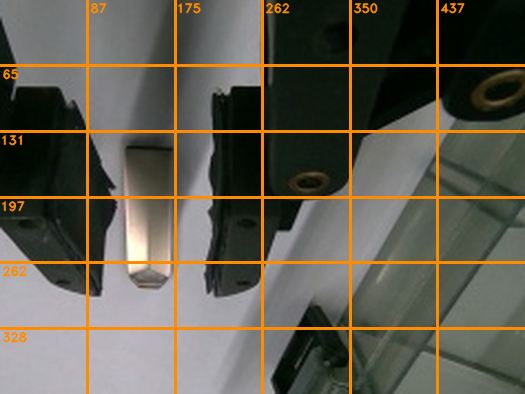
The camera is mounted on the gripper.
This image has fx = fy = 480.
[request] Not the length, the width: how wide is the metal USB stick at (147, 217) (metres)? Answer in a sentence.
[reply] To grasp the metal USB stick at (147, 217), the gripper must open about 0.013 m.
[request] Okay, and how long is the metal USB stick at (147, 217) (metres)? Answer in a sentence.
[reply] The longest side of the metal USB stick at (147, 217) is approximately 0.039 m.
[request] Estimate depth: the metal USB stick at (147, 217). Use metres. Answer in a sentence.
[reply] The metal USB stick at (147, 217) appears at a camera distance of 0.129 m.
